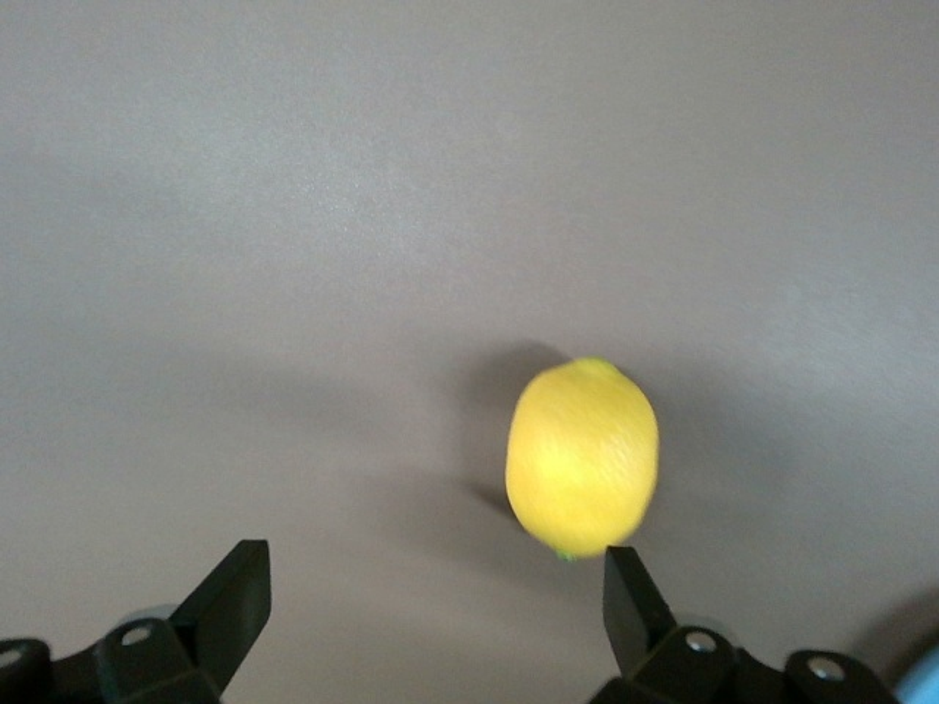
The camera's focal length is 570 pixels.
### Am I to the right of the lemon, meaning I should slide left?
No.

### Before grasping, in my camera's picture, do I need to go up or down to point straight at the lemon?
up

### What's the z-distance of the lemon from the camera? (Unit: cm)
21.8

